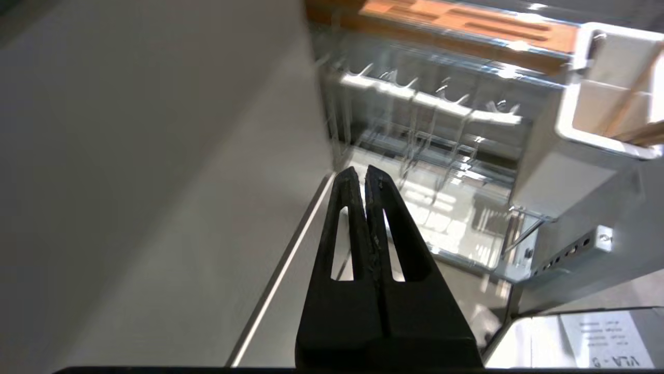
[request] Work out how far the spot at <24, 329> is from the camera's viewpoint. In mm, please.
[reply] 166 millimetres
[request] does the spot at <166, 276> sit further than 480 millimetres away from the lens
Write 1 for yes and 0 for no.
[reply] 0
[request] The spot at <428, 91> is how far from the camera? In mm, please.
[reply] 464 millimetres
